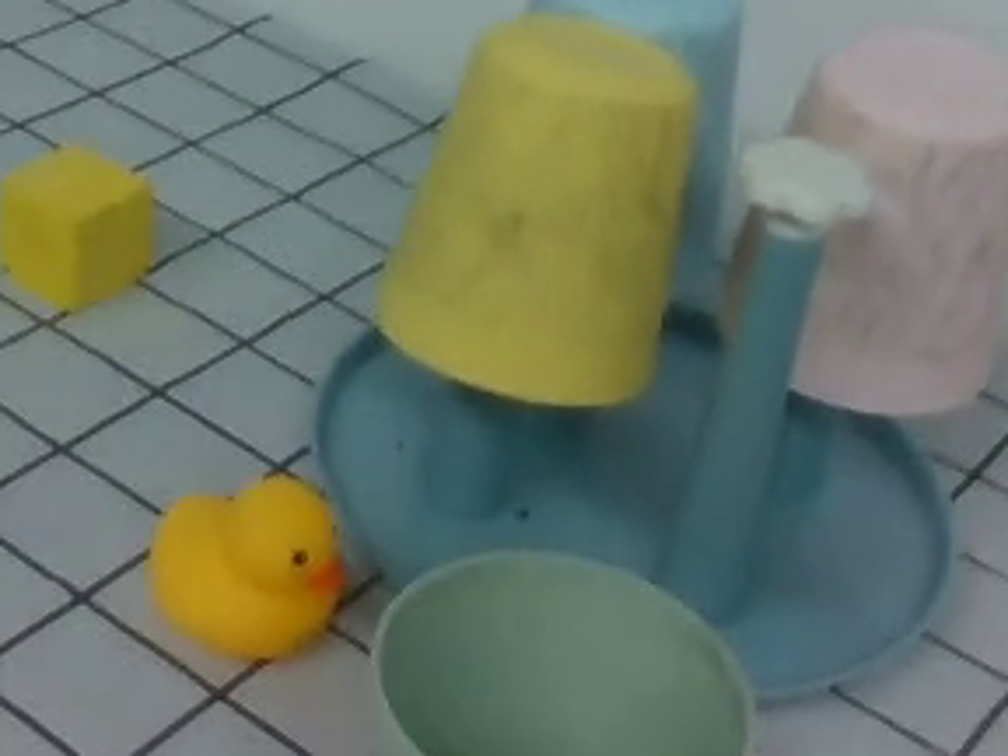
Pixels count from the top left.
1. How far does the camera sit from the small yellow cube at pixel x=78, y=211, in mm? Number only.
594
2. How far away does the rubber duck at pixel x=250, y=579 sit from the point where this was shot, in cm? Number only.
49.2
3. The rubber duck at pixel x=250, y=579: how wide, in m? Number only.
0.044
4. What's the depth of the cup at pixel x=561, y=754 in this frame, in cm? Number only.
42.6
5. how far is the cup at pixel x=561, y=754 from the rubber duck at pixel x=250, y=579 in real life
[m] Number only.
0.095
